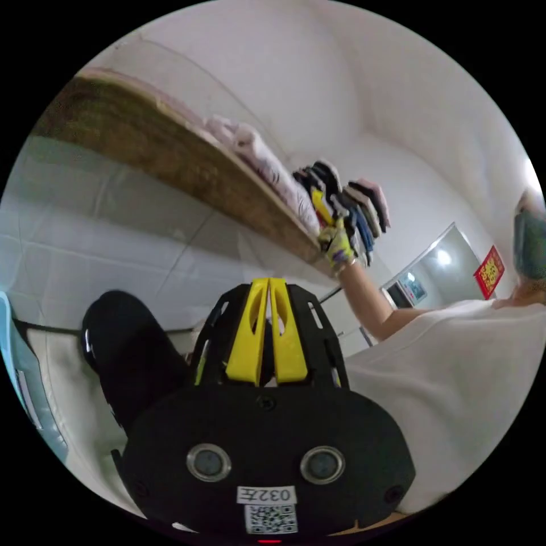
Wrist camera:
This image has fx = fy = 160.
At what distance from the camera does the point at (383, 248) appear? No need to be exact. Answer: Roughly 5 feet from the viewpoint.
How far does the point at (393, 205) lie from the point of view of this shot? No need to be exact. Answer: The depth is 5 feet.
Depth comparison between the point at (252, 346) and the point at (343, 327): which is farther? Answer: the point at (343, 327)
